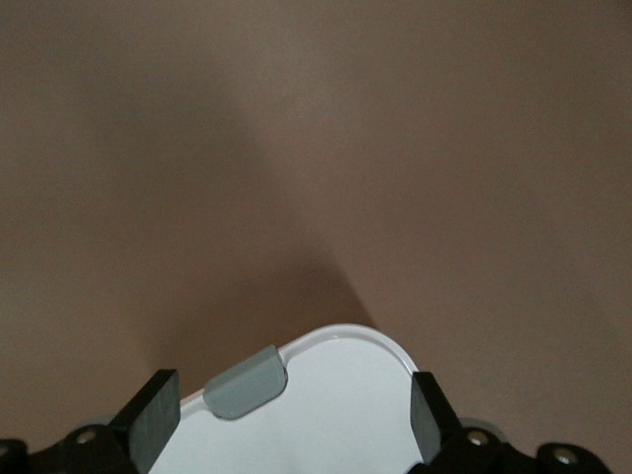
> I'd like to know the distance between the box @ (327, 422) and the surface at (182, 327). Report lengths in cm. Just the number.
23.9
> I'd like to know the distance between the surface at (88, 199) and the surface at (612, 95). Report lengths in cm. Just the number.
62.3
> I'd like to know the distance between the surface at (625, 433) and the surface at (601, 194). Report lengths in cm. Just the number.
26.4
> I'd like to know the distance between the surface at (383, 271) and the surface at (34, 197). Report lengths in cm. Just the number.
43.3
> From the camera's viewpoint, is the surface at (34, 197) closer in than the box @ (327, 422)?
No.
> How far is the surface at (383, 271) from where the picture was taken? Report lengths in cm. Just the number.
45.0
